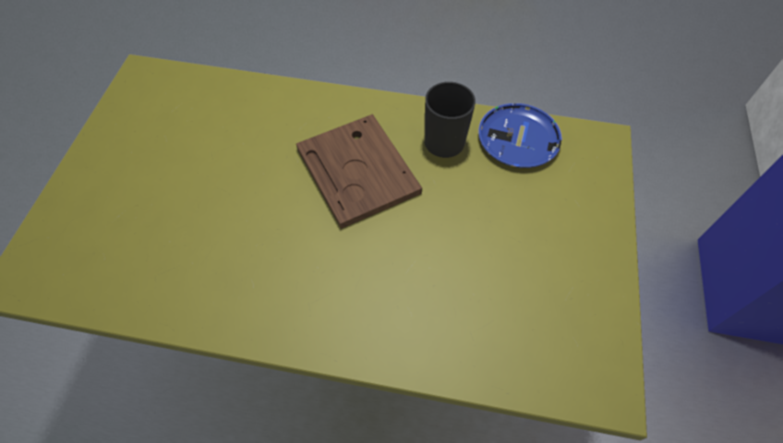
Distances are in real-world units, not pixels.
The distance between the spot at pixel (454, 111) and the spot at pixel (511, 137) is 132 mm.
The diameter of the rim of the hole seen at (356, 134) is 22 mm.
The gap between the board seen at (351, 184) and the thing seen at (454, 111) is 62 mm.
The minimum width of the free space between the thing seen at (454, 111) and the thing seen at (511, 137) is 26 mm.
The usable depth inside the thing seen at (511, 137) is 14 mm.
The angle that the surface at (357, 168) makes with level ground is 0 degrees.
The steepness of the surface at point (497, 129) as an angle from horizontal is 0 degrees.
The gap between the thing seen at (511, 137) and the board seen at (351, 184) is 159 mm.
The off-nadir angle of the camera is 31 degrees.
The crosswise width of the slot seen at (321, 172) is 22 mm.
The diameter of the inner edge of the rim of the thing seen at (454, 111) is 87 mm.
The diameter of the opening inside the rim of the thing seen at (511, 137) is 160 mm.
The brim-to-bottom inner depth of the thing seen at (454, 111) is 117 mm.
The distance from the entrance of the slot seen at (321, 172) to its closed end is 9 mm.
